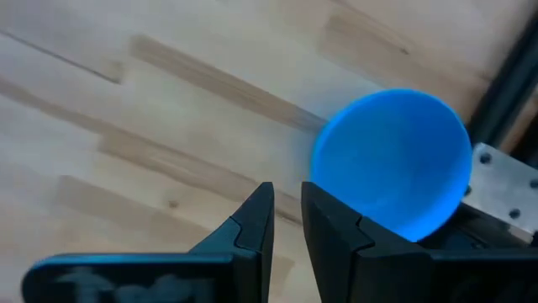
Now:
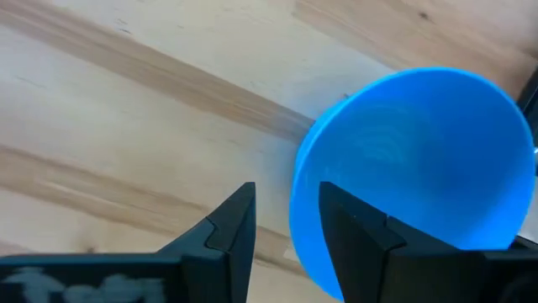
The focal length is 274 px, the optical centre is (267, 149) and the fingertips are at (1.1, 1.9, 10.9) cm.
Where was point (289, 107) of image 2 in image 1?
[307, 109]
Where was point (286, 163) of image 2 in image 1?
[306, 150]
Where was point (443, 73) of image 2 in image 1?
[412, 95]
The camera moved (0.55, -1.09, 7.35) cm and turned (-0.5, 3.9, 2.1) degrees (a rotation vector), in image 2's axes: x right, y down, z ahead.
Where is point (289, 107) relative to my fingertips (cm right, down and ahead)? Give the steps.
In image 1: (307, 109)
Lens distortion: small
Without the rotation = (307, 109) rotated by (0.5, -3.9, -2.1) degrees = (287, 106)
Disparity in x = 287 − 289 = -2 px, too small to triangulate
Estimated depth ≈ 15.2 cm
Right of the camera = (x − centre x) × depth / focal length = (289 − 267) × 15.2 / 274 = 1.2 cm
Down from the camera = (y − centre y) × depth / focal length = (107 − 149) × 15.2 / 274 = -2.3 cm
Offset = (right, down, depth) − fingertips = (1.2, -2.3, 15.2) − (1.1, 1.9, 10.9) = (0.1, -4.2, 4.3) cm
Would the fingertips close on that exact spot? no
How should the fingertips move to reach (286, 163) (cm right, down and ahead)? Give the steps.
In image 1: (306, 150)
Lens distortion: small, but the shift is too small to rely on once the turn is undone
Estimated depth ≈ 16.0 cm
Right of the camera = (x − centre x) × depth / focal length = (286 − 267) × 16.0 / 274 = 1.1 cm
Down from the camera = (y − centre y) × depth / focal length = (163 − 149) × 16.0 / 274 = 0.8 cm
Offset = (right, down, depth) − fingertips = (1.1, 0.8, 16.0) − (1.1, 1.9, 10.9) = (0.0, -1.1, 5.1) cm
Would the fingertips close on that exact spot? no
